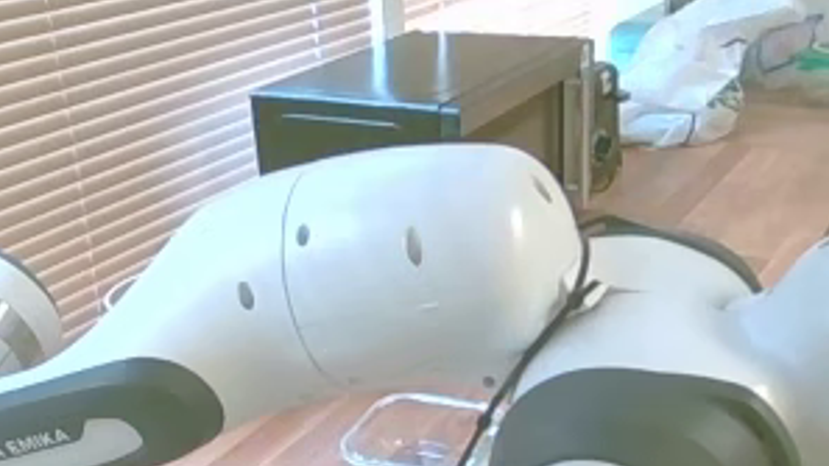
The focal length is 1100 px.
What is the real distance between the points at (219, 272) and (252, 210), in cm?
3.1
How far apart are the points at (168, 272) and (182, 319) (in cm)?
2.6
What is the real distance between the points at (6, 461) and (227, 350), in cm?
12.5
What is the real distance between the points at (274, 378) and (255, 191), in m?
0.086
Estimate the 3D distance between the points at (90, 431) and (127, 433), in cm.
1.7
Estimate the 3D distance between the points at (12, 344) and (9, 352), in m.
0.005
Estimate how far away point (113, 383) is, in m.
0.483
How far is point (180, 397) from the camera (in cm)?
48.6
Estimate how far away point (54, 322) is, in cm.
64.3
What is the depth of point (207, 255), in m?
0.488
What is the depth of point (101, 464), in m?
0.513
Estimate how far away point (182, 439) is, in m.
0.499
